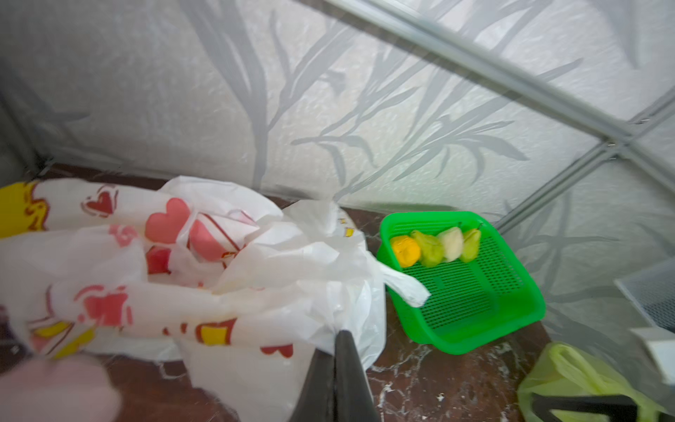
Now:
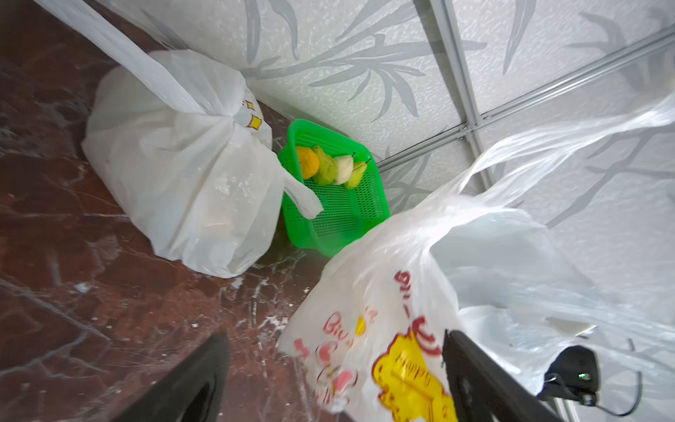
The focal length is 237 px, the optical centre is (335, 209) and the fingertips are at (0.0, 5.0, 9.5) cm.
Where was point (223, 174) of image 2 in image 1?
[336, 288]
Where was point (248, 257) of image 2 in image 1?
[367, 355]
